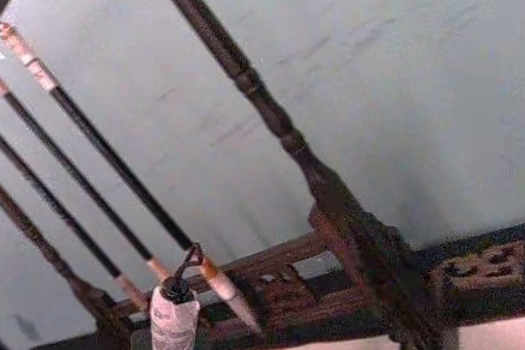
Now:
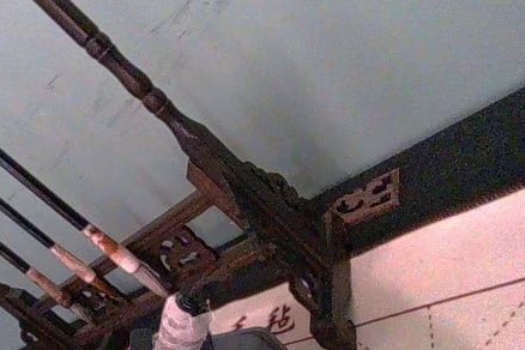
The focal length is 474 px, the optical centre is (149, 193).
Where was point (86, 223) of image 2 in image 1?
[190, 244]
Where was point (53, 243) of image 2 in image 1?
[151, 257]
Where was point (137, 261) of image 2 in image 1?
[234, 290]
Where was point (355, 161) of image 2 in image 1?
[469, 223]
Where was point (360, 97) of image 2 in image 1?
[491, 160]
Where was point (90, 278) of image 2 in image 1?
hidden
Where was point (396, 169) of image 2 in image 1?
[520, 242]
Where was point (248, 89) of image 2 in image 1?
[369, 133]
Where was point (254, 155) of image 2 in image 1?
[360, 198]
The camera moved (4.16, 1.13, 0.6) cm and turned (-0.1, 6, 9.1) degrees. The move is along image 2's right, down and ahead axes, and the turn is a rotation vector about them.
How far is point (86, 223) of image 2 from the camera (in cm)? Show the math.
Same point in image 1: (190, 244)
Lens distortion: small
Without the rotation = (190, 244) rotated by (0.1, -6, -9.1) degrees = (148, 240)
Disparity in x = 148 - 86 = 62 px
Pixels from centre = 148 - 149 = -1 px
Depth = (focal length × move right - pixels from centre × move ahead) / disparity = (474 × 4.16 - (-1) × 0.6) / 62 = (1971.84 - (-0.6)) / 62 = 1972.44 / 62 = 31.8 cm
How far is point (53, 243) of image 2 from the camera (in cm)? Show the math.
Same point in image 1: (151, 257)
Lens distortion: small
Without the rotation = (151, 257) rotated by (0.1, -6, -9.1) degrees = (112, 259)
Disparity in x = 112 - 53 = 59 px
Pixels from centre = 112 - 149 = -37 px
Depth = (focal length × move right - pixels from centre × move ahead) / disparity = (474 × 4.16 - (-37) × 0.6) / 59 = (1971.84 - (-22.2)) / 59 = 1994.04 / 59 = 33.8 cm
